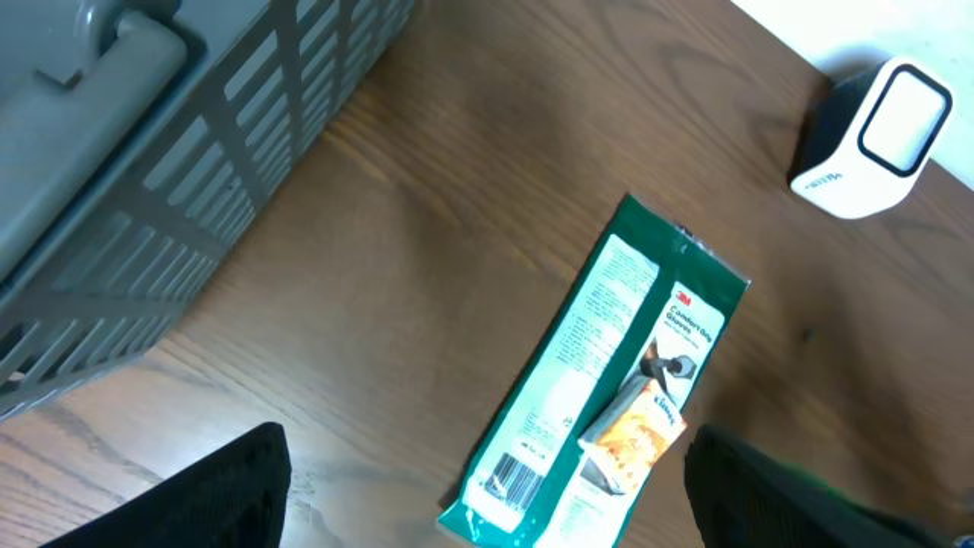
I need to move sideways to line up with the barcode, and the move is 1.8 cm to the right.
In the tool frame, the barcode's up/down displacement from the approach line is 22.1 cm down.
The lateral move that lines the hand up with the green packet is 13.8 cm to the right.
